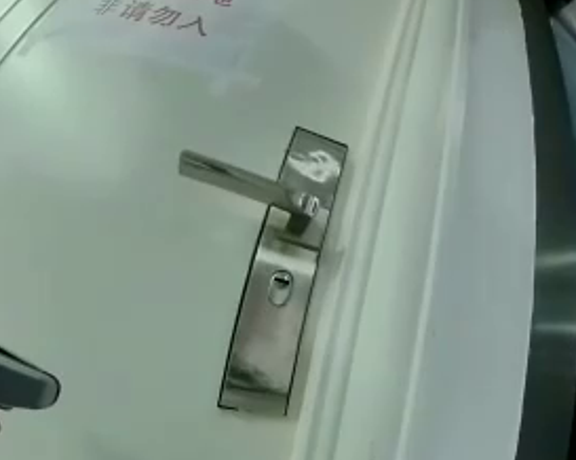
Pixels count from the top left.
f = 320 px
depth at pixel (163, 408) - 275 mm.
the plate near (279, 273) depth from viewpoint - 329 mm.
real distance pixel (260, 359) to the plate near (279, 273) - 89 mm.
